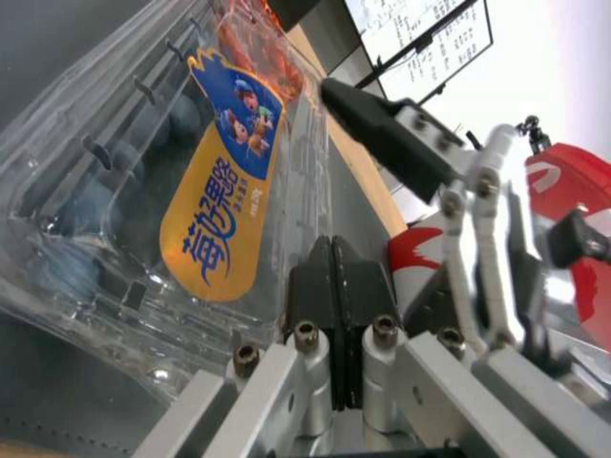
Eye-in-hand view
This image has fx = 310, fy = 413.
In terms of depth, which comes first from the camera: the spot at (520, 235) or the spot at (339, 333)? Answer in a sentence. The spot at (339, 333) is closest.
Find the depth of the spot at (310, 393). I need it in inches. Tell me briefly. Close to 3.7 in.
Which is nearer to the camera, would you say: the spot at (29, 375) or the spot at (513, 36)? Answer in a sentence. The spot at (29, 375) sits closer.
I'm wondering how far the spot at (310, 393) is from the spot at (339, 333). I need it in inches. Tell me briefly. Roughly 0.7 in.
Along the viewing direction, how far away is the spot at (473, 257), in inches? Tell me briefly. 4.6 in.
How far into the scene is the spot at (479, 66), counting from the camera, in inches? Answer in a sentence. That's 100.7 in.
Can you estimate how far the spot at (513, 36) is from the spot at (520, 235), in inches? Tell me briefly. Roughly 117.9 in.
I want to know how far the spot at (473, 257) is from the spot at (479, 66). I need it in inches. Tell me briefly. Just about 117.9 in.
